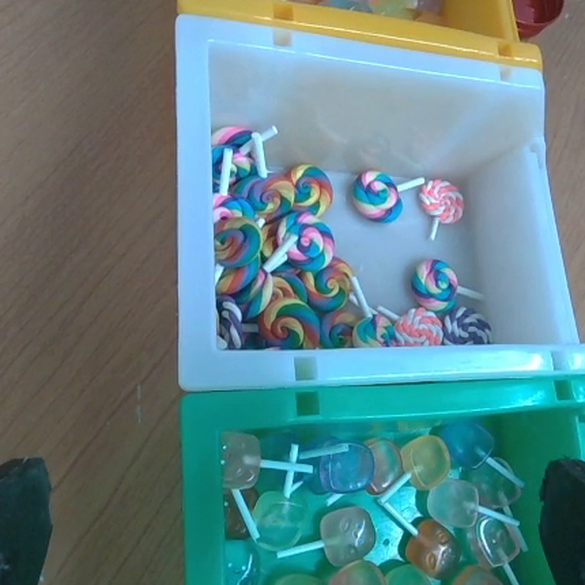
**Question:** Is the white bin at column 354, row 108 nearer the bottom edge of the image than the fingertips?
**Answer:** No.

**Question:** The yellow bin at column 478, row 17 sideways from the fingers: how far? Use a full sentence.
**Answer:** The left/right gap between the gripper fingers and the yellow bin at column 478, row 17 measures 9 cm right.

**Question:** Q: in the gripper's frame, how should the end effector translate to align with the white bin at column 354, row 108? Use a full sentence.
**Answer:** The lateral and vertical move bringing the gripper in line with the white bin at column 354, row 108 is 2 cm right and 5 cm up.

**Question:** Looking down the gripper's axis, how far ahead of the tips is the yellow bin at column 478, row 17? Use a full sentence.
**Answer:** Ignoring sideways offset, the yellow bin at column 478, row 17 is ahead of the fingertips along the approach axis by 24 cm.

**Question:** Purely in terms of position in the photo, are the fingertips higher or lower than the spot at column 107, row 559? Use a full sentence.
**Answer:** In the photo, the fingertips appear higher than the spot at column 107, row 559.

